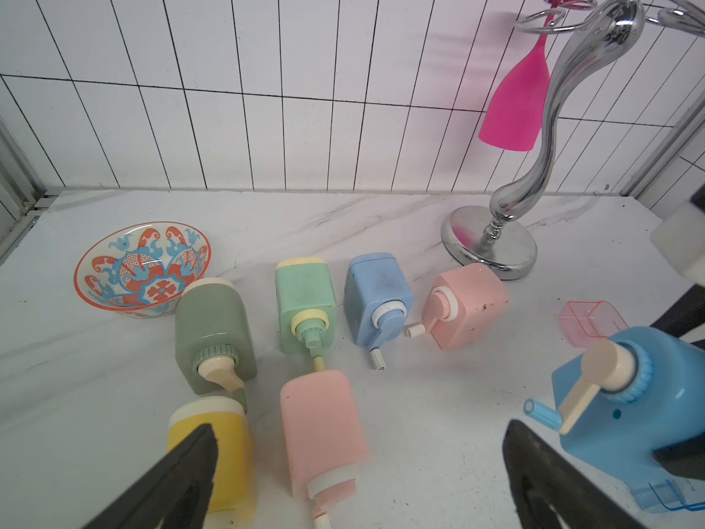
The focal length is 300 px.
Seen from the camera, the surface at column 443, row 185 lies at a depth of 59cm.
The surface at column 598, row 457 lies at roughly 19cm from the camera.
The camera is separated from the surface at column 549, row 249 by 50cm.
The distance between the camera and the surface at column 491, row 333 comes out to 37cm.
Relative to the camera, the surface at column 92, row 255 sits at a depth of 29cm.
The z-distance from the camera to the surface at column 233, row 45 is 38cm.
